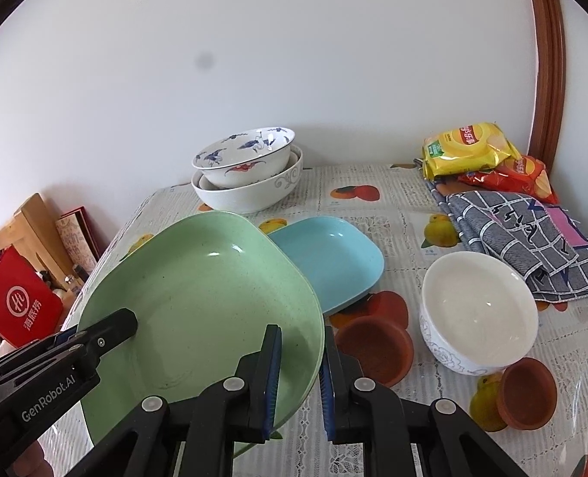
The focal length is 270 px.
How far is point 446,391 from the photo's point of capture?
179mm

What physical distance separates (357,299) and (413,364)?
0.085 m

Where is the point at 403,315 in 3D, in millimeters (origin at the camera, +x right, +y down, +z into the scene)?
(113, 78, 250)

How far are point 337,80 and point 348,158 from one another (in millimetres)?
167

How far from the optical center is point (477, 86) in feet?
1.293

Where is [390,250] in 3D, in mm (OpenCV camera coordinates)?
(123, 13, 325)

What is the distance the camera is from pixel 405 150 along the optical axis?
1.667 ft

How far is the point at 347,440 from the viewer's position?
0.058 metres

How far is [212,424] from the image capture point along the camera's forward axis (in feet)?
0.177

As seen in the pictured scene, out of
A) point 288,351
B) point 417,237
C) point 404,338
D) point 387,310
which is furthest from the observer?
point 417,237

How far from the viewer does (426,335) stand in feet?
0.611

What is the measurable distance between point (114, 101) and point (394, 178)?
652 millimetres

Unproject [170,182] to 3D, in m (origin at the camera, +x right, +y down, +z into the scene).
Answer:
(-0.302, -0.142, 0.594)

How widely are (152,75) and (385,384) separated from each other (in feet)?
2.164

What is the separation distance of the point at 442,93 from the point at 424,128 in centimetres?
9.0

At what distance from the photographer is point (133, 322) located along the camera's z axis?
0.467 ft

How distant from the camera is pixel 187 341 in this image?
0.137m

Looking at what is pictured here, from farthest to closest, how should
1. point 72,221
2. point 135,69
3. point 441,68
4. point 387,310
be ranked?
1. point 72,221
2. point 135,69
3. point 441,68
4. point 387,310

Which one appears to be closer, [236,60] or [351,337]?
[351,337]

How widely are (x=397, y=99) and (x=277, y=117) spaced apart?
24.4cm

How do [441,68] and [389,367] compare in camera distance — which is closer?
[389,367]

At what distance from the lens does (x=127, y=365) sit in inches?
5.25

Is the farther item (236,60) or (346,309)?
(236,60)
